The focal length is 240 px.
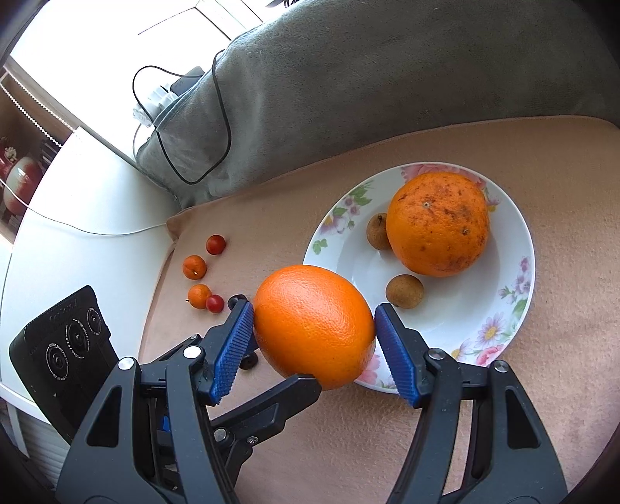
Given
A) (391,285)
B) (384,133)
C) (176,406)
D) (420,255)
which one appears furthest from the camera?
(384,133)

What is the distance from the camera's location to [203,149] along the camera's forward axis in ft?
0.99

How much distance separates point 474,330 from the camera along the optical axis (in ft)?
0.38

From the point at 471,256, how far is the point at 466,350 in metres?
0.06

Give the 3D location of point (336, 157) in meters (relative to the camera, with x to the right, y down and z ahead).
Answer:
(0.030, -0.103, 0.270)

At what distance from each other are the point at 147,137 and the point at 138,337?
0.44 meters

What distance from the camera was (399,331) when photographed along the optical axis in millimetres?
90

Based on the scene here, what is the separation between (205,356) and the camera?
73 mm

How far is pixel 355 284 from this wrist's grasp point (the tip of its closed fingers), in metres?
0.07

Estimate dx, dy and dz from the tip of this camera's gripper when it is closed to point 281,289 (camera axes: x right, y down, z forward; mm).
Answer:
(-15, -15, -16)

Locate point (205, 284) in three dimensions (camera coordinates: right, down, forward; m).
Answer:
(-0.166, 0.062, 0.348)

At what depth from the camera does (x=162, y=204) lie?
479 millimetres

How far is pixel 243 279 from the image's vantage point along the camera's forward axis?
29.5 cm

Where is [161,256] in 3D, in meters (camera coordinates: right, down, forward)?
(-0.348, 0.026, 0.478)

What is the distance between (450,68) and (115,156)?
23.98 inches

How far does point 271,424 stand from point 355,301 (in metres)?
0.07

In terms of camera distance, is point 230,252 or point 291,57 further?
point 230,252

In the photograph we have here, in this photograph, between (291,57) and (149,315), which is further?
(149,315)

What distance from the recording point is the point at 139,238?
0.43m

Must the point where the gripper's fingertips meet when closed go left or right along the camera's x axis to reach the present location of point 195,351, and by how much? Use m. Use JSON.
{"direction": "left", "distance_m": 0.043}

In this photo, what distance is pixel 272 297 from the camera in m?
0.11

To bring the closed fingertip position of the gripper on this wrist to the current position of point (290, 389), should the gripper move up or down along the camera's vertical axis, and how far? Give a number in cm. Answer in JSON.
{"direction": "down", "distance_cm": 2.3}

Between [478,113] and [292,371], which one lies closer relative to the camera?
[292,371]

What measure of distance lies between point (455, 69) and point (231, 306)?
329 millimetres

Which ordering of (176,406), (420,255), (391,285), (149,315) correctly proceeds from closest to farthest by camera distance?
(176,406) → (420,255) → (391,285) → (149,315)

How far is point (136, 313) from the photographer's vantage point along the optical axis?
0.41m

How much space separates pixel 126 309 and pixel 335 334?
0.52 meters
